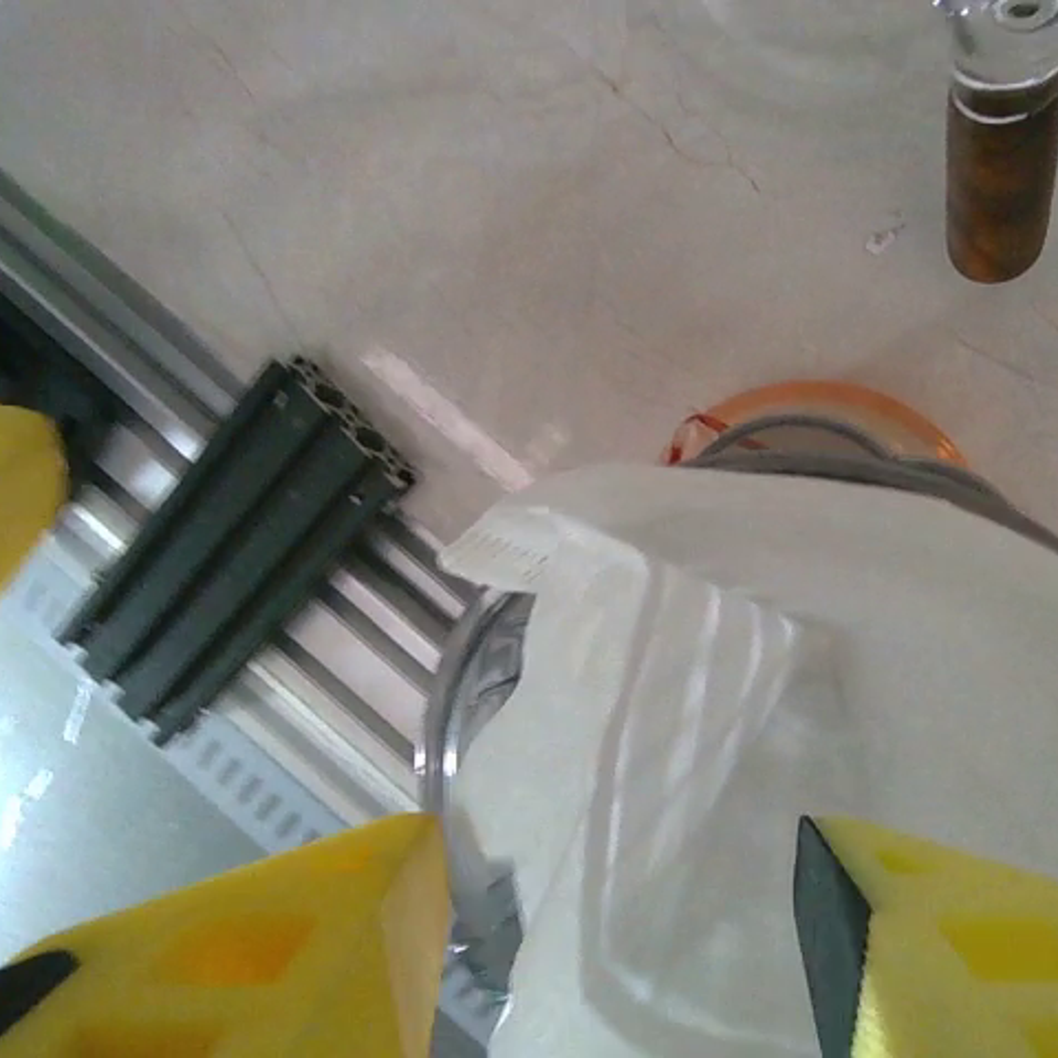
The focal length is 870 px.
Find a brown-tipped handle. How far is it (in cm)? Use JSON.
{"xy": [1003, 155], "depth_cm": 16.1}
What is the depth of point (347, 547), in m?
0.30
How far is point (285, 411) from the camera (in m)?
0.29
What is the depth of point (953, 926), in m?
0.07
